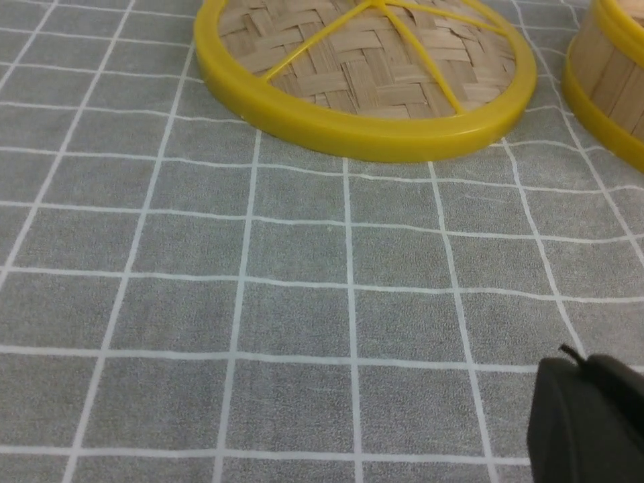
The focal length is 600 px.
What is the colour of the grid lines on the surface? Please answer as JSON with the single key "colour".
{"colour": "white"}
Say the depth of the point seen at (371, 74).
13.4 inches
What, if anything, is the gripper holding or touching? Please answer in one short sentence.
The visible part of the gripper does not appear to be holding or touching anything.
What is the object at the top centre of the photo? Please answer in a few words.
A round woven item with a rim
How far does the point at (546, 291) lie from the point of view of this shot?
10.8 inches
Give me the depth of the point at (1, 281).
9.5 inches
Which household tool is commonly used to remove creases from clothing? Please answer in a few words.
A clothes iron
